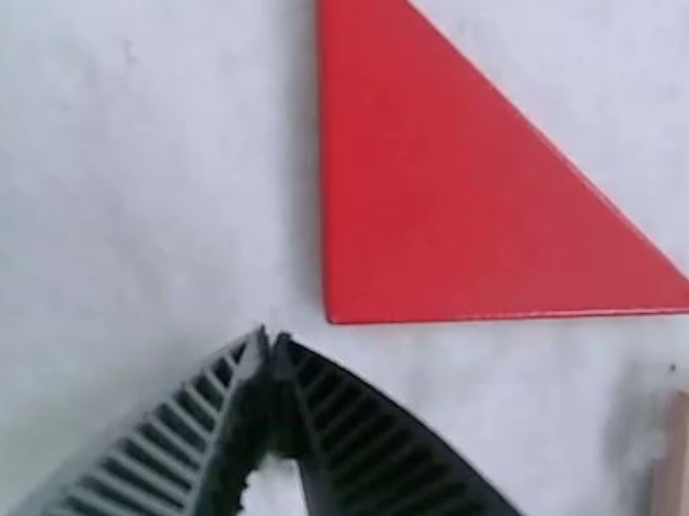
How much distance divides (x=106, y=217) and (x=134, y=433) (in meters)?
0.041

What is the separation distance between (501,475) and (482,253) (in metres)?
0.040

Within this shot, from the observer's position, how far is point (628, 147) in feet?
0.458

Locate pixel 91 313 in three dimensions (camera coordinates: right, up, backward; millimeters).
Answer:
(-42, -9, -128)

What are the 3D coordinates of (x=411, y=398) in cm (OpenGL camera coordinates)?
(1.2, -2.4, -13.6)

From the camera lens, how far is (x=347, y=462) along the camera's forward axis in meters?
0.102

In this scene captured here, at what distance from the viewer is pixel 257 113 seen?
13.1 centimetres

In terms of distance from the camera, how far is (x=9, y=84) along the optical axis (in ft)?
0.412

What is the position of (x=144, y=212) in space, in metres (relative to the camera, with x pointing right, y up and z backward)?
(-0.034, 0.008, -0.129)

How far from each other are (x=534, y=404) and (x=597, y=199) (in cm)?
3.7

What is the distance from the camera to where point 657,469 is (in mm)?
141

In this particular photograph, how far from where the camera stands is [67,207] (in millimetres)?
127

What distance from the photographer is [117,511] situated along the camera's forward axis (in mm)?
92

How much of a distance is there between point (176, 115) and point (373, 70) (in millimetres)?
34

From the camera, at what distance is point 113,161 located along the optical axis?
12.8 cm

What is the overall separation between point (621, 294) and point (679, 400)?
0.072 feet

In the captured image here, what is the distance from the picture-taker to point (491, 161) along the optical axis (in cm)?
12.8

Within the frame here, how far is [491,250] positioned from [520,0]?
46 millimetres
